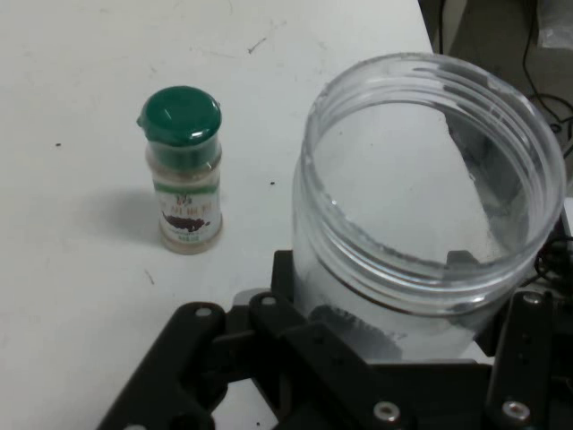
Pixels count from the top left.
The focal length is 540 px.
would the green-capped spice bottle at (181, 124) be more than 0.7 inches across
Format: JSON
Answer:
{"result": true}
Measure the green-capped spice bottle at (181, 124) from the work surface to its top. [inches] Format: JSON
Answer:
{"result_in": 4.0}
